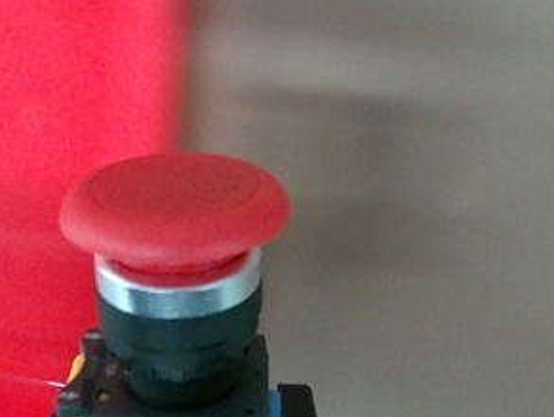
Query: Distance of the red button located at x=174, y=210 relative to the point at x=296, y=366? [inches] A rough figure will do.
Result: 8 inches
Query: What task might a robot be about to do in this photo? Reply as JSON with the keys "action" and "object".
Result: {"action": "press", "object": "mushroom-shaped push button"}
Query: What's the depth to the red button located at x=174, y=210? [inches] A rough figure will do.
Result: 5 inches
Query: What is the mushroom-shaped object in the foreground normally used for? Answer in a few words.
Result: Stopping a machine in an emergency
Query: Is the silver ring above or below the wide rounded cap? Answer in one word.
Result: Below
